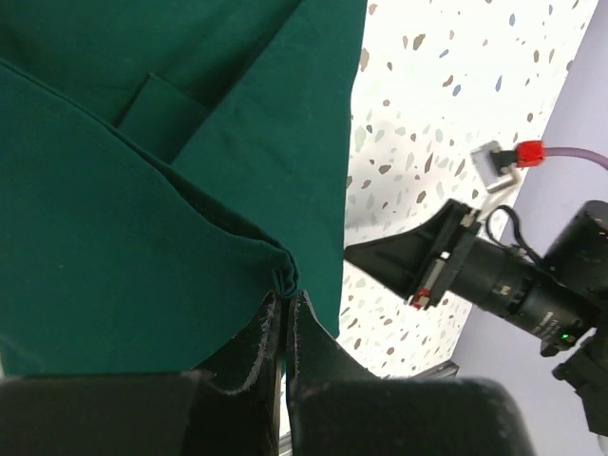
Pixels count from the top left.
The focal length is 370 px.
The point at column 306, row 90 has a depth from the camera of 295 mm.
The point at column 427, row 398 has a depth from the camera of 32 mm.
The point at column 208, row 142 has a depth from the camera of 260 mm.
